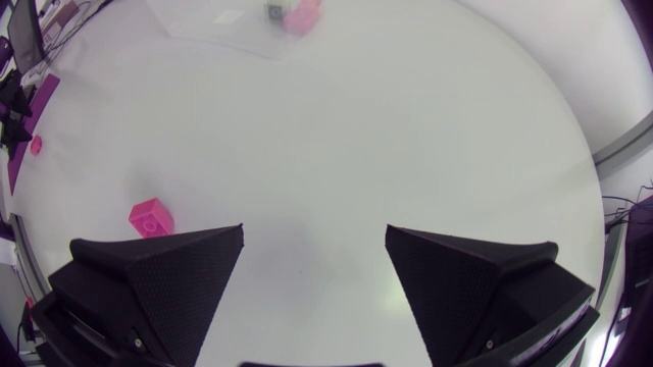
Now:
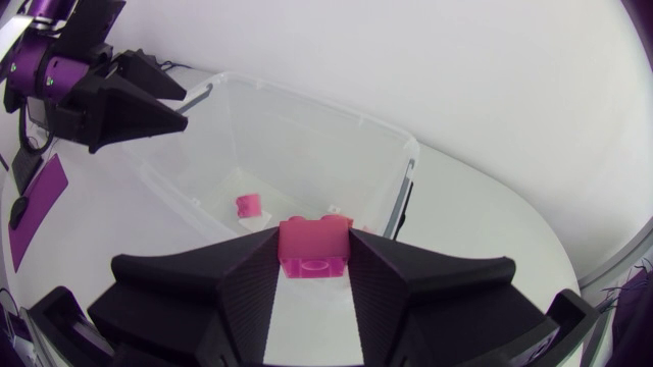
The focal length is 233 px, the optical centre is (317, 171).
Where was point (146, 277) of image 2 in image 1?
on the gripper
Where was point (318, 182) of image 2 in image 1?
out of view
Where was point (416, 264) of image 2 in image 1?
on the gripper
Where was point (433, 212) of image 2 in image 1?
[409, 13]
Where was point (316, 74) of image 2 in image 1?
out of view
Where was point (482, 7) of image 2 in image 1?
out of view
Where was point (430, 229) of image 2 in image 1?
[406, 22]
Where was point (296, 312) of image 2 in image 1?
[257, 71]
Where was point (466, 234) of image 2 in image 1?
[450, 36]
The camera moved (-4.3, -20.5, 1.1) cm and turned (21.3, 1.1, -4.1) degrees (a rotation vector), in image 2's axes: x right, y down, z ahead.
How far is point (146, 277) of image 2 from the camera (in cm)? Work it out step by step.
In image 1: it moves with the camera, so can't triangulate
Depth by eye ≈ 3.6 cm
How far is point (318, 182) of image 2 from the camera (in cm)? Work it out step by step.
In image 1: out of view, so can't triangulate
Depth by eye ≈ 33.5 cm
